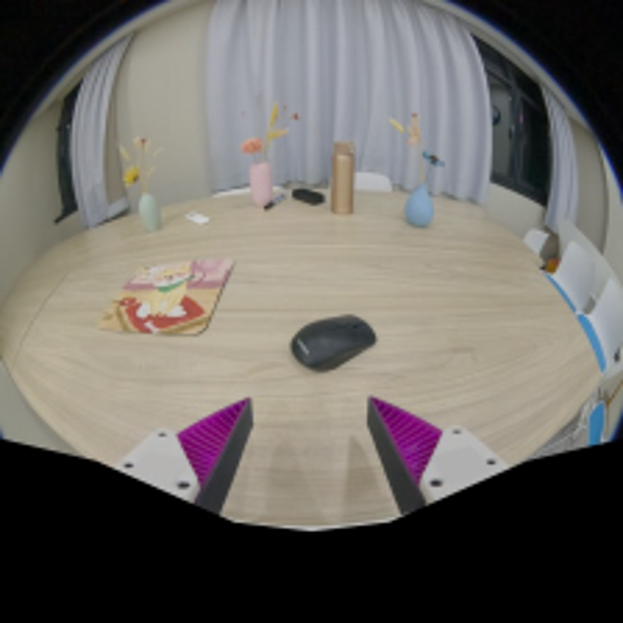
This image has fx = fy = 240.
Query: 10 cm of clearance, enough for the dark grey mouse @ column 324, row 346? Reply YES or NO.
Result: YES
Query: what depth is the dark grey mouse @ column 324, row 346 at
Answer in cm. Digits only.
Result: 27.6
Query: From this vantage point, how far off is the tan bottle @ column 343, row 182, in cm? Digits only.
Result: 59.7
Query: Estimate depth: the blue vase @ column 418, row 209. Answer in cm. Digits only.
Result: 56.9
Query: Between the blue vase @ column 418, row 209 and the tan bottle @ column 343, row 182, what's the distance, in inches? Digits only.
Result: 8.6
